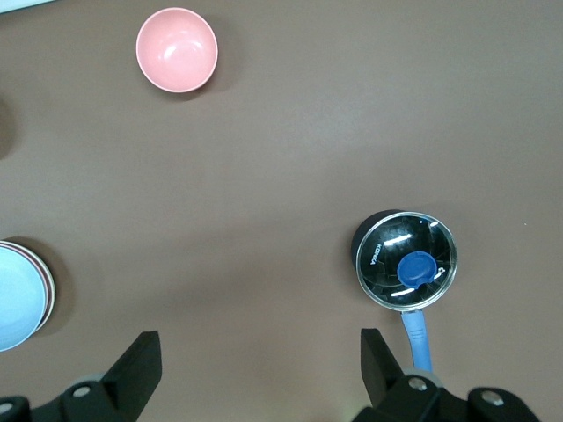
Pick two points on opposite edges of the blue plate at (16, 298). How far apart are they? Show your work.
Real size ≈ 16.0 cm
Edges: (23, 256), (23, 341)
Size in the image = 341 − 256 = 85 px
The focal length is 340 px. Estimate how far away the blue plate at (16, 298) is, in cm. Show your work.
Depth = focal length × real size ÷ size in the image = 340 × 16.0 ÷ 85 = 64.0 cm
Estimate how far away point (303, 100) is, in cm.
62.8
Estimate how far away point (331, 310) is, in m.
0.677
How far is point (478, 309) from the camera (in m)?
0.671
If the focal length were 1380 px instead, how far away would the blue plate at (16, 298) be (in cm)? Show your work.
Depth = focal length × real size ÷ size in the image = 1380 × 16.0 ÷ 85 = 259.8 cm
